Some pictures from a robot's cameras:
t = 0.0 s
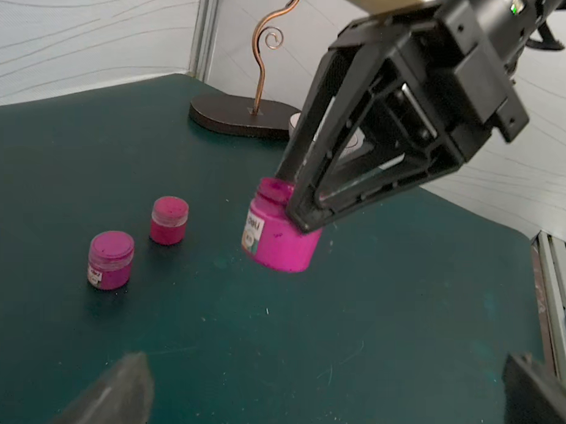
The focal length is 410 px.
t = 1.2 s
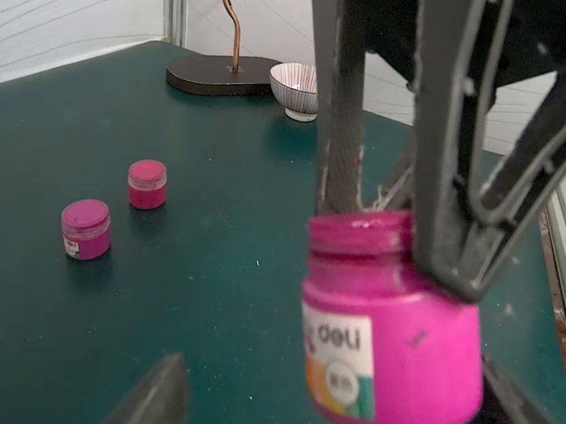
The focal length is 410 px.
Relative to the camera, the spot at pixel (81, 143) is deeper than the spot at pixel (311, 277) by 40.4 centimeters.
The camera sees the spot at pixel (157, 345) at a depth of 31.1 centimeters.
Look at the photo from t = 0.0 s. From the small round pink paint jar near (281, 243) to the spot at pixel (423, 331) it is 29.5 centimeters.
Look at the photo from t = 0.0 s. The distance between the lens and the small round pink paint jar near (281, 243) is 18.8 centimeters.
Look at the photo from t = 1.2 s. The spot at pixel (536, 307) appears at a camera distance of 38.0 centimeters.
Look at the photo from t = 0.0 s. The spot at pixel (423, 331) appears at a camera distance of 42.5 centimeters.
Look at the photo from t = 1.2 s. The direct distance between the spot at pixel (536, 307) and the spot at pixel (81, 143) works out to 50.1 centimeters.
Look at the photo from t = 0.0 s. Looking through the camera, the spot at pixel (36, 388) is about 30.4 centimeters away.
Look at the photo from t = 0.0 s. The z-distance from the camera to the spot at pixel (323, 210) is 18.8 centimeters.
